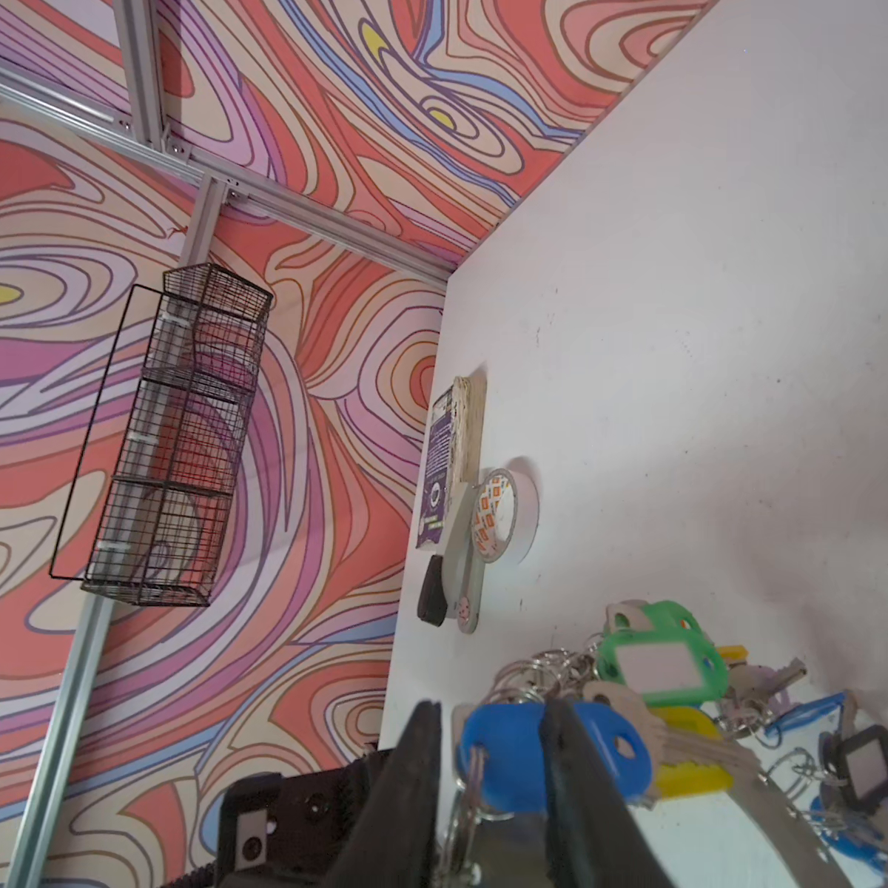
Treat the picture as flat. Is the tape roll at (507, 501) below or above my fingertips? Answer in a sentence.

In the picture, the tape roll at (507, 501) is above the fingertips.

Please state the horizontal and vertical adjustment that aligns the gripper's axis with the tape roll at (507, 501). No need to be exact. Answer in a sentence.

The in-plane displacement from the gripper axis to the tape roll at (507, 501) amounts to 3 cm to the right and 19 cm down.

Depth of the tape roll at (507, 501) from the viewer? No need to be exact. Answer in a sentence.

The z-distance from the camera to the tape roll at (507, 501) is 50 cm.

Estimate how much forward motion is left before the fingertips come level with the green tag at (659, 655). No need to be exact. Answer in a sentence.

Looking down the gripper's axis, the fingertips are behind the green tag at (659, 655) by 5 cm.

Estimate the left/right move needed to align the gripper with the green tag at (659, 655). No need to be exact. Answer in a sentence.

Laterally, the green tag at (659, 655) lies away from the gripper tips by 5 cm to the right.

